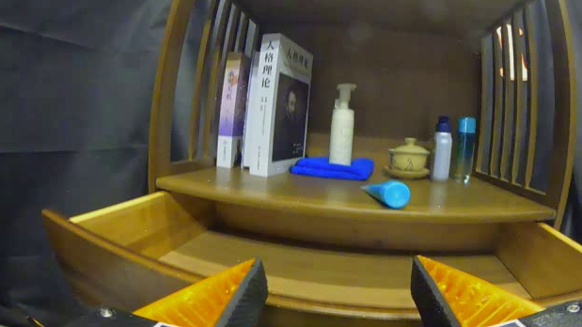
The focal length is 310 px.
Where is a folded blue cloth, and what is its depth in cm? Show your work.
Position in the image: (333, 168)
Edge pixels: (291, 167), (373, 169)
Size in pixels = √((373 − 291)² + (169 − 167)²) = 82 px
Physical size ≈ 15.0 cm
Depth = focal length × physical size / size in pixels = 310 × 15.0 / 82 = 56.7 cm
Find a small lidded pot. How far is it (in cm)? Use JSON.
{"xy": [409, 158], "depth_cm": 56.2}
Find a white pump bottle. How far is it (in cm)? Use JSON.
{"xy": [342, 125], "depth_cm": 59.6}
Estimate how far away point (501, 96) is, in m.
0.553
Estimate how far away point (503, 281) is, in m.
0.336
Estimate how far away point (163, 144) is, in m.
0.382
